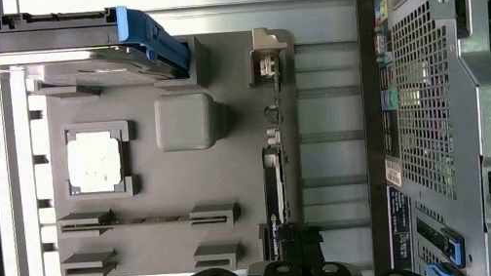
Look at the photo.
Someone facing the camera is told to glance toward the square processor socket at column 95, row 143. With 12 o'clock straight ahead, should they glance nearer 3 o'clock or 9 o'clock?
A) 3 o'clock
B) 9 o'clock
A
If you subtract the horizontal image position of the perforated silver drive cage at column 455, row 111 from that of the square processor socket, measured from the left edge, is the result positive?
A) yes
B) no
B
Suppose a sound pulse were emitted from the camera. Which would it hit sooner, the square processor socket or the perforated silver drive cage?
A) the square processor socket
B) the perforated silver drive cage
B
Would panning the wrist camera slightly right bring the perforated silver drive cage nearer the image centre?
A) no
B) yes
B
